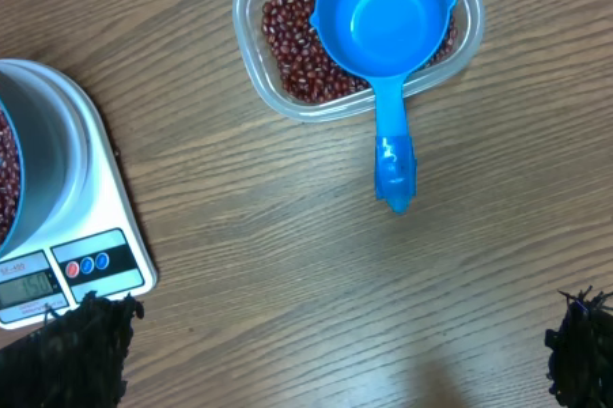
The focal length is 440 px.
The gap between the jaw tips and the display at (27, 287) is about 40.6 cm.
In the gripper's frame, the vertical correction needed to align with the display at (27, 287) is 18.7 cm down.
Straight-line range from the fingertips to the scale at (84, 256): 35.9 cm.
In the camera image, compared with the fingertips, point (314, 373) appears lower.
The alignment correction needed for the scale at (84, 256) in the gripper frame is 22.5 cm left and 15.7 cm down.
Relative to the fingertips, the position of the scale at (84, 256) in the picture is higher.
